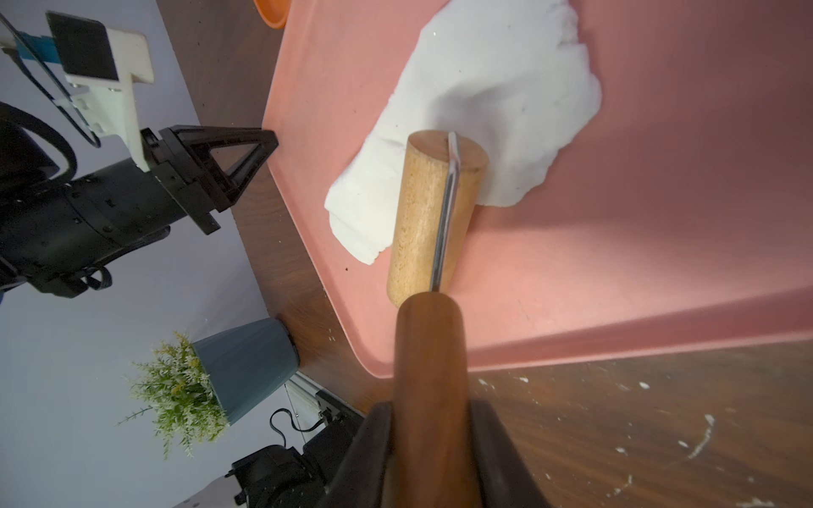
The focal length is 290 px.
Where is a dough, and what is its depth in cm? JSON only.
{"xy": [484, 100], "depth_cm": 13.5}
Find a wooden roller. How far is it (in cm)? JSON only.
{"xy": [433, 210], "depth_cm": 12.1}
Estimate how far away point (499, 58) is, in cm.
12.3
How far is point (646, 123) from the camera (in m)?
0.10
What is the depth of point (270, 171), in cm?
30.9
